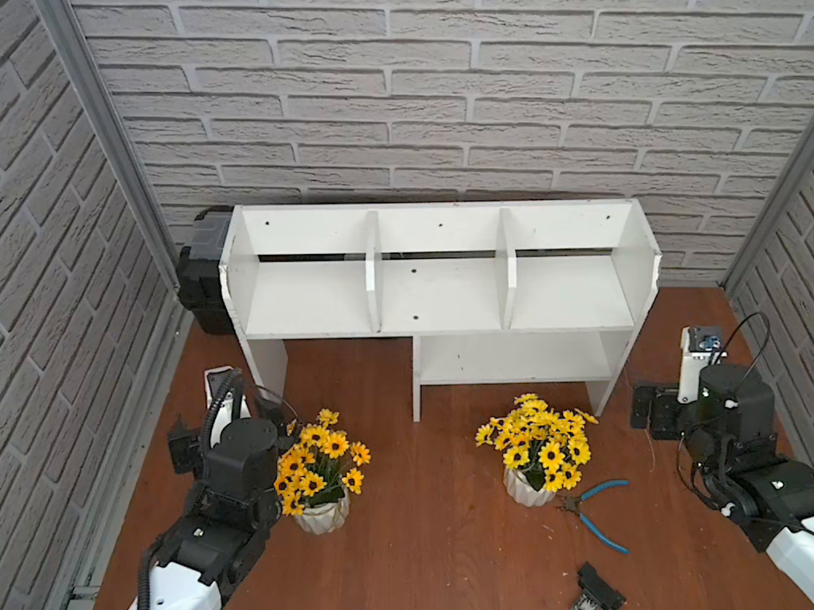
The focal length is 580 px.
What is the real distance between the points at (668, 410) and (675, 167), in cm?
57.2
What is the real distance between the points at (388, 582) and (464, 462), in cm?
22.9
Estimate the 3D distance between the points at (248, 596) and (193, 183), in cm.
74.7
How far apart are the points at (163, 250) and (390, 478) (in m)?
0.66
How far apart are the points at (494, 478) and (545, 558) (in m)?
0.14
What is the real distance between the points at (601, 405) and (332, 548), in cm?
50.2
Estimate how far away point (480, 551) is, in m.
0.88
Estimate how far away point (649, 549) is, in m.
0.88
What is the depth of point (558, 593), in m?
0.84
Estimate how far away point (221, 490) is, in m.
0.59
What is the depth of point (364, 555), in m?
0.88
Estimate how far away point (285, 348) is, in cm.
108.2
